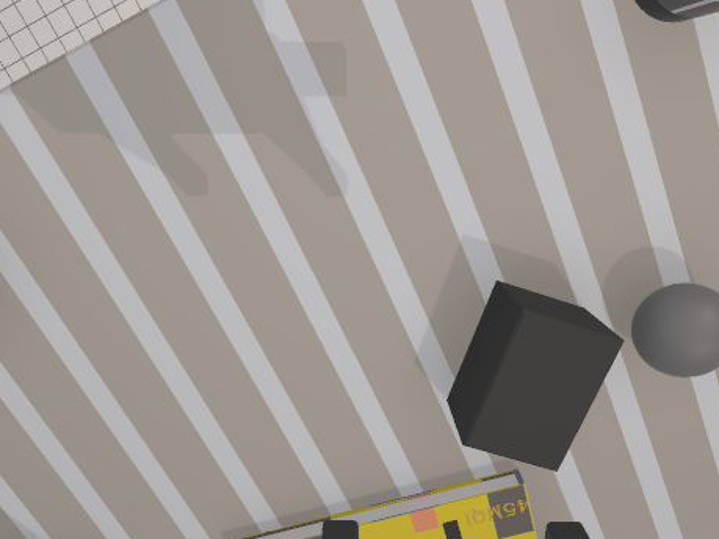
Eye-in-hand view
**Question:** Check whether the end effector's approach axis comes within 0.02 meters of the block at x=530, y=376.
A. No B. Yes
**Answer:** A. No

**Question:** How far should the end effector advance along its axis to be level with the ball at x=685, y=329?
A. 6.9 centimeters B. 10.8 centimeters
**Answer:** B. 10.8 centimeters

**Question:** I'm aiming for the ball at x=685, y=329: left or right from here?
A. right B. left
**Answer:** A. right

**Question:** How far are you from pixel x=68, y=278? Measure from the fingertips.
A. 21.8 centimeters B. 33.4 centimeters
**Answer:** A. 21.8 centimeters

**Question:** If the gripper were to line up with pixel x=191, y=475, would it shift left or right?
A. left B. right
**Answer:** A. left

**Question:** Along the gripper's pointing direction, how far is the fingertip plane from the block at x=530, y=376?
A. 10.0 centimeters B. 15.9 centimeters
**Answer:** A. 10.0 centimeters

